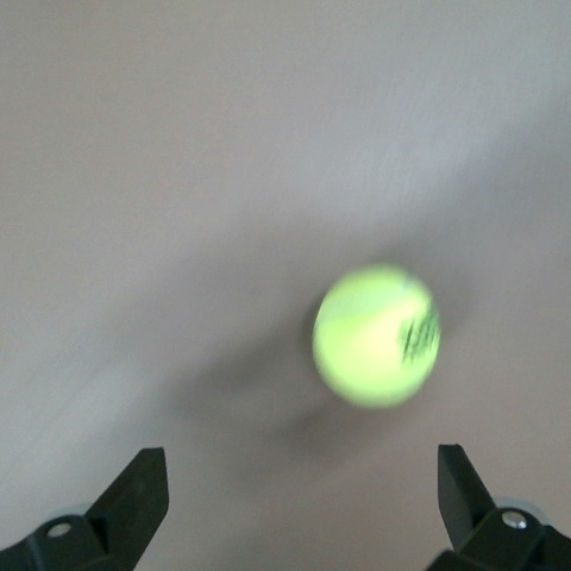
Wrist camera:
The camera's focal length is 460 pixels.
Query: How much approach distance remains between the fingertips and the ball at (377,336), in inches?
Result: 2.8 inches along the approach axis.
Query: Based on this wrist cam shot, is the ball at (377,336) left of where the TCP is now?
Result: no
